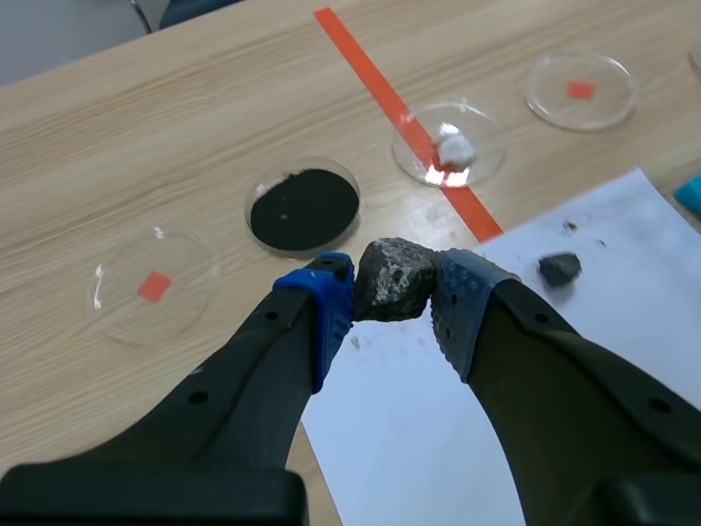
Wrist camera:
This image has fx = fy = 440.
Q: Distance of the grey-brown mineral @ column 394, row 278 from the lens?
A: 12.9cm or so.
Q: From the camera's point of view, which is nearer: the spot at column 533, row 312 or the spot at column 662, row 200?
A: Closer: the spot at column 533, row 312
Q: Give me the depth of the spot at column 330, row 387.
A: It's about 27.1cm away.
